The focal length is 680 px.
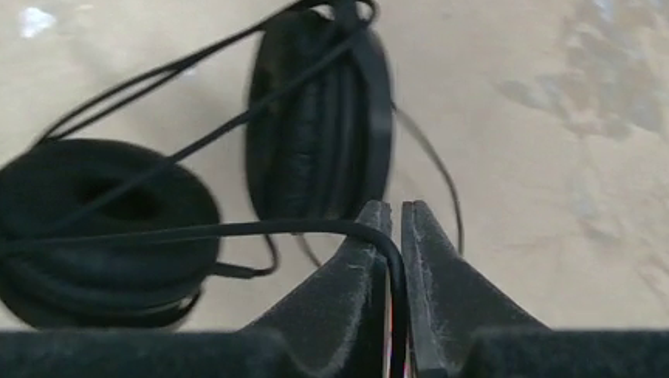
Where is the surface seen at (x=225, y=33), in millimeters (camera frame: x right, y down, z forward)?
(-61, -89, 384)

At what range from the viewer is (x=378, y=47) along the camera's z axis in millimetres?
202

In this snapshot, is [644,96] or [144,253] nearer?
[144,253]

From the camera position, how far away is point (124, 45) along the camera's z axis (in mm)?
379

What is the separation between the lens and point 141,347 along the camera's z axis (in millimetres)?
37

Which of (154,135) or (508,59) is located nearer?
(154,135)

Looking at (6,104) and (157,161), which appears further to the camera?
(6,104)

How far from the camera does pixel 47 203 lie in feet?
0.700

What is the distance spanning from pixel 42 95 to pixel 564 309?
31.7 centimetres

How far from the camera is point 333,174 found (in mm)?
207

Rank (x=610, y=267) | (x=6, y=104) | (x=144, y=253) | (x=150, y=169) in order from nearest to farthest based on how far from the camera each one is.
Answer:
1. (x=144, y=253)
2. (x=150, y=169)
3. (x=6, y=104)
4. (x=610, y=267)

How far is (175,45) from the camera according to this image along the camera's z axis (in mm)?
381

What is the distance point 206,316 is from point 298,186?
18.3 cm

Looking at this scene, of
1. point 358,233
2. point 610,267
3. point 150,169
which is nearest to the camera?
point 358,233

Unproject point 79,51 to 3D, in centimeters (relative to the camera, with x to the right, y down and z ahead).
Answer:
(-13.7, -7.5, 37.5)

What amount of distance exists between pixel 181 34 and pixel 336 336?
33.4 cm

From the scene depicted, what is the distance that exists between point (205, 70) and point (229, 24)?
31 mm

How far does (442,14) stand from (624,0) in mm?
129

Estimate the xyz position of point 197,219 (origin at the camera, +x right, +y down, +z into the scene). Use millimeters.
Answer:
(-45, 10, 232)

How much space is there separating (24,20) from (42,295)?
22.8cm

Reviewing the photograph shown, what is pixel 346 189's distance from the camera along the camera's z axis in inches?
8.23

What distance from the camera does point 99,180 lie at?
0.736 feet

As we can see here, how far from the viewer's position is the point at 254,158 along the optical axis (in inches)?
8.85
